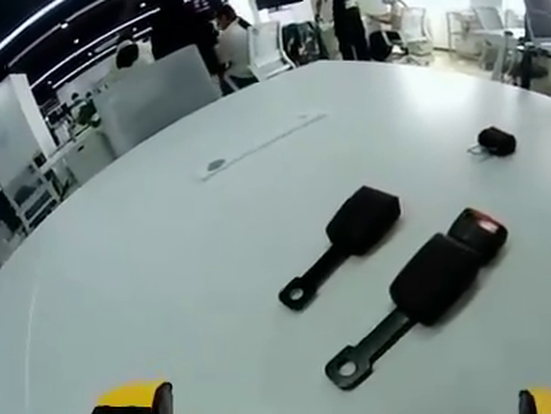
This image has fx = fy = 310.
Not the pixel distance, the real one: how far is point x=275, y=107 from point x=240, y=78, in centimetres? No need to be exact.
The distance of point x=275, y=107 from point x=240, y=78 is about 170 centimetres.
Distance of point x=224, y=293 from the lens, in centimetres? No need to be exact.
Relative to the camera, point x=224, y=293 sits at a depth of 31 centimetres.
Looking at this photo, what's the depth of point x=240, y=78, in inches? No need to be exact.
Point x=240, y=78 appears at a camera distance of 89 inches.
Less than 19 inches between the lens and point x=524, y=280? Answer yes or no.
Yes
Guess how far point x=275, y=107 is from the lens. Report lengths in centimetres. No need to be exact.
From the viewpoint of this photo, point x=275, y=107 is 75 centimetres away.
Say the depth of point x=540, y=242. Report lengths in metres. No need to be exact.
Relative to the camera, point x=540, y=242 sits at a depth of 0.22 metres.
